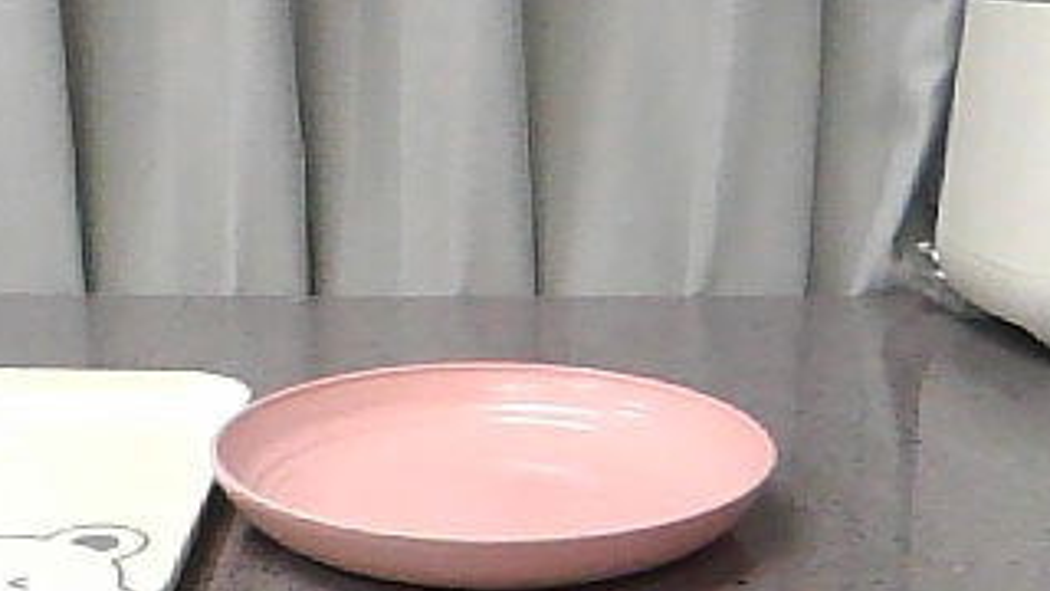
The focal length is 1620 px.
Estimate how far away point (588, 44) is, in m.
0.904
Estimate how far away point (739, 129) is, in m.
0.897
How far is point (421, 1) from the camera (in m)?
0.888
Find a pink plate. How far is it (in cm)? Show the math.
Pixel: (438, 474)
Edges: (218, 476), (766, 476)
Size in pixels = 766 - 218 = 548 px
Real size ≈ 18.6 cm
Depth = focal length × real size / size in pixels = 1620 × 18.6 / 548 = 55.0 cm
